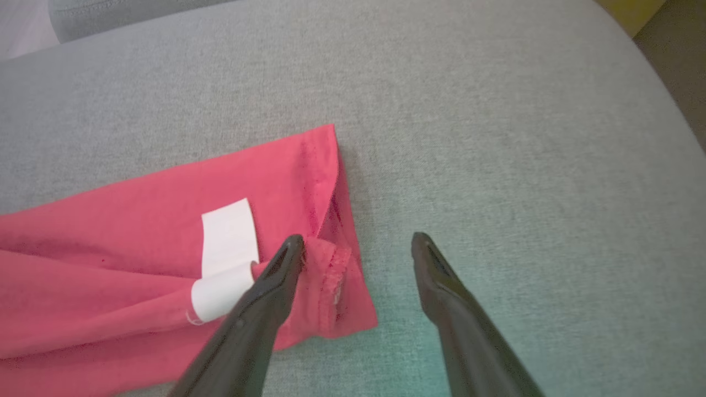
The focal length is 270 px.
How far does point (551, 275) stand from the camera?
0.438 feet

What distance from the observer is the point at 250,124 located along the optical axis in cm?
17.0

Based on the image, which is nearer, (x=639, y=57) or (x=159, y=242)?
(x=159, y=242)

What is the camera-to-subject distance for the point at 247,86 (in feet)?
0.60

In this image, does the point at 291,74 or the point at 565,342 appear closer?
the point at 565,342

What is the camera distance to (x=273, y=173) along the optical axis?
143 mm

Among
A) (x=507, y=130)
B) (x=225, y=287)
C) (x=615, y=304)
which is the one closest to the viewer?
(x=225, y=287)

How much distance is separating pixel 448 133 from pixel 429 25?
0.10 meters

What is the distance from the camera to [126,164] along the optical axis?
0.16 m

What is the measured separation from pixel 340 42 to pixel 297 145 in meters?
0.10

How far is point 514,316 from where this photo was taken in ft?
0.42

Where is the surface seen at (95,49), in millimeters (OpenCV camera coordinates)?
(-221, -147, 221)

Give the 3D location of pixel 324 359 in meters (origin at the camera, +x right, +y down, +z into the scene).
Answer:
(-0.013, 0.065, 0.125)

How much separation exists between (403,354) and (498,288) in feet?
0.18

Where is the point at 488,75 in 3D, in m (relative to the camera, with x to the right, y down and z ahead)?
(0.089, -0.096, 0.177)

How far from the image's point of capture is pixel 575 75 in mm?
179

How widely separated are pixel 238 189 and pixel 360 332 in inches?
3.78

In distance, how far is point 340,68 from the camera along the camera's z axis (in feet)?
0.61

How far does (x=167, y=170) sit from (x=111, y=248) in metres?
0.05

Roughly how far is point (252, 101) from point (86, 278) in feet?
0.43

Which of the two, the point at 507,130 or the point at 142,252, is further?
the point at 507,130

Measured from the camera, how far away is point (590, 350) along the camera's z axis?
122mm

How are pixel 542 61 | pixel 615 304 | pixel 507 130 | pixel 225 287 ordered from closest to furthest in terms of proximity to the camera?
pixel 225 287, pixel 615 304, pixel 507 130, pixel 542 61
